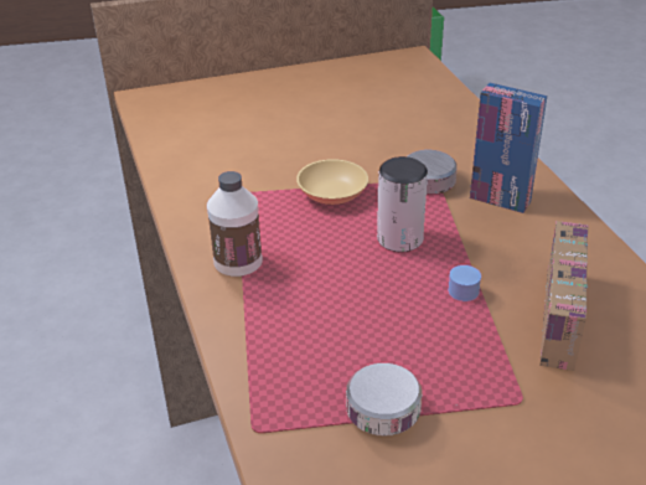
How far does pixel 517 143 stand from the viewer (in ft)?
4.040

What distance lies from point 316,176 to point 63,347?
131.8 centimetres

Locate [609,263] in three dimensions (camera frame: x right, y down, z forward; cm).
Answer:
(40.2, 2.9, 119.3)

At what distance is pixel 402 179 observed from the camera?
1.144 metres

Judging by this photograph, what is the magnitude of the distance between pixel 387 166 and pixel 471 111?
1.452 feet

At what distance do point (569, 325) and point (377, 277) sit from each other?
0.939 ft

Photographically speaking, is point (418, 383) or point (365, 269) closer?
point (418, 383)

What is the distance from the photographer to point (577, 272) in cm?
104.3

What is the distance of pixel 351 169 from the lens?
135.3 centimetres

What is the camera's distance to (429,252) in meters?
1.216

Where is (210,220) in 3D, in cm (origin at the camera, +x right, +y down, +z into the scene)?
(-14.7, -2.9, 114.7)

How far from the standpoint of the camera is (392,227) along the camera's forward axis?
1.190m

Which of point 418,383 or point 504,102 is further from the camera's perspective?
point 504,102

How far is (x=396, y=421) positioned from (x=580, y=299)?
26.6cm

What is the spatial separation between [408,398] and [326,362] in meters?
0.135

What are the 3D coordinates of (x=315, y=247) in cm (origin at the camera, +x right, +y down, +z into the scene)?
(-1.0, 0.7, 122.9)

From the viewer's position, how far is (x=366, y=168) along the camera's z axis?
1401 mm

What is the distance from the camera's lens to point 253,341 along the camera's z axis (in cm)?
107.8

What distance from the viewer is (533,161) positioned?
4.103 feet

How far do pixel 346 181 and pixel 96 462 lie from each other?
1.120 m
